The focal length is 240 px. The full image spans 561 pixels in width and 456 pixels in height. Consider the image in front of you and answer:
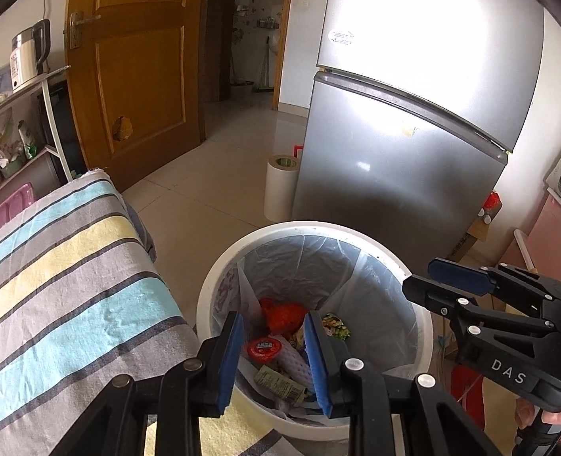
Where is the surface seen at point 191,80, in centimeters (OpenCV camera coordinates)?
(-50.0, -86.9, 115.9)

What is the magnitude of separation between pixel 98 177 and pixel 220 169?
104.1cm

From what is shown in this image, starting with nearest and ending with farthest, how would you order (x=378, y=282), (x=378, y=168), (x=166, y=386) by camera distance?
(x=166, y=386), (x=378, y=282), (x=378, y=168)

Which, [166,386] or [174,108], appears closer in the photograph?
[166,386]

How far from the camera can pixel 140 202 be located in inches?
40.26

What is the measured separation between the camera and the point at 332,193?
0.63 metres

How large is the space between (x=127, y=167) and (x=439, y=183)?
50.70 inches

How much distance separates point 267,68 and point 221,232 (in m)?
3.17

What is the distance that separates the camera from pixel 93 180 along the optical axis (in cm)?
26.9

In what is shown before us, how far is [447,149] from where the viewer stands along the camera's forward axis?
1.341ft

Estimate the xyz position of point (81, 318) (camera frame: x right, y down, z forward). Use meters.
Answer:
(-0.154, 0.065, 0.132)

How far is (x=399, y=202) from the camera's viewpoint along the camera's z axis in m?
0.54

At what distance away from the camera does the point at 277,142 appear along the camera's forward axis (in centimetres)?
164.8

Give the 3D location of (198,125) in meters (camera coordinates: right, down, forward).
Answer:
(-0.512, -0.669, 1.401)

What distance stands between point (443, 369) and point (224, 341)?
85.6 centimetres

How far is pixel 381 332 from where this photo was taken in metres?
0.28

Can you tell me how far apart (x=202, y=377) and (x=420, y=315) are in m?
0.24

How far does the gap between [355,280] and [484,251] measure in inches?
51.12

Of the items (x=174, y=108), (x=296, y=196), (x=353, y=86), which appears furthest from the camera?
(x=174, y=108)

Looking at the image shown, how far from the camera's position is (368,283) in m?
0.30

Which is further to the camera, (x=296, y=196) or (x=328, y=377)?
(x=296, y=196)

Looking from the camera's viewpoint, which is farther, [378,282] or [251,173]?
[251,173]

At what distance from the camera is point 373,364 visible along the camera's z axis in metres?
0.26
